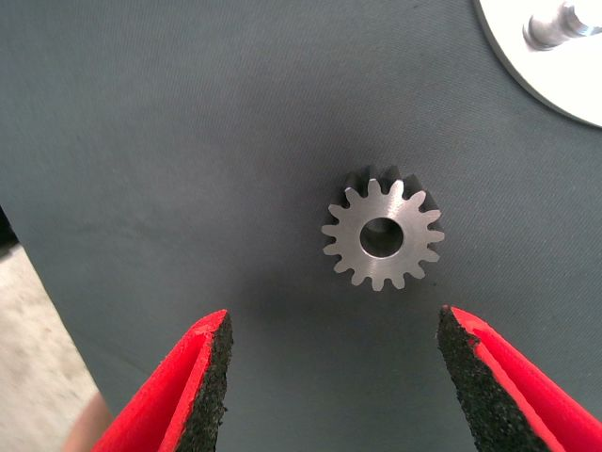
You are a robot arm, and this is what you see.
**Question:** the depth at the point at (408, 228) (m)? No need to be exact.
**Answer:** approx. 0.12 m

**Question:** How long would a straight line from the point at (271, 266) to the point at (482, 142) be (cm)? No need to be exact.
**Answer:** approx. 10 cm

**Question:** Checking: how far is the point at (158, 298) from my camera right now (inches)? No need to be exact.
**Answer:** approx. 7 in

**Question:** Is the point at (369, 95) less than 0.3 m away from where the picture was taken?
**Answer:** yes

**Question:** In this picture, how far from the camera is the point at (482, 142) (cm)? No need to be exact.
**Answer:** approx. 13 cm

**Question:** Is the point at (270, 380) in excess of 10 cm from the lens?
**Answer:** yes

